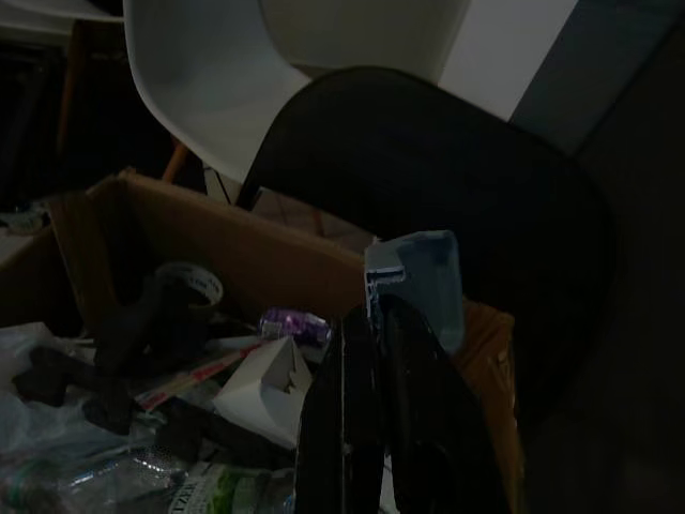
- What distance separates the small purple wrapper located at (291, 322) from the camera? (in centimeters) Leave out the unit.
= 46.3
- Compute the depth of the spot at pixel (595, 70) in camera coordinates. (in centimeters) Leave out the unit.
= 43.4
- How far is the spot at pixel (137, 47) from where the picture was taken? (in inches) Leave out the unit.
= 30.4
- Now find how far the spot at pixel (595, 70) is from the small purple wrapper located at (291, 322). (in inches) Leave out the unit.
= 15.8
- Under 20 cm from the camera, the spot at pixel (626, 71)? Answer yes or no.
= No
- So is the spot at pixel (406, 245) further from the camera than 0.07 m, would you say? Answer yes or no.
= Yes
